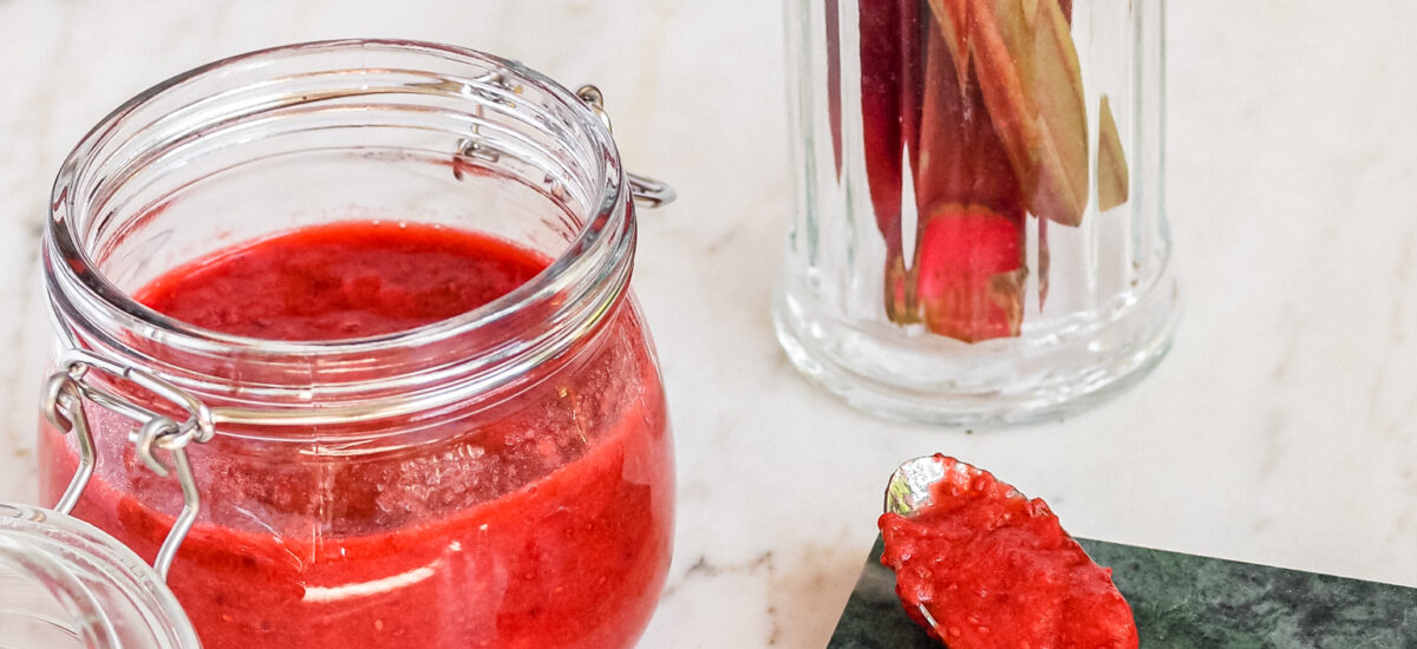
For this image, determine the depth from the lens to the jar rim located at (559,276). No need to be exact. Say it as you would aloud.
Forty-four centimetres
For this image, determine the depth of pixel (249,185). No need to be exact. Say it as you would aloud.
Fifty-one centimetres
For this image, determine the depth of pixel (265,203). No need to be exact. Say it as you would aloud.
Fifty-two centimetres
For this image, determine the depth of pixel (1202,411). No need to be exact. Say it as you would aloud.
Fifty-seven centimetres
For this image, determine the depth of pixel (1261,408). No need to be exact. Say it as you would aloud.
Fifty-seven centimetres
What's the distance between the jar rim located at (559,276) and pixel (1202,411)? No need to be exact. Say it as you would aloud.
Eighteen centimetres
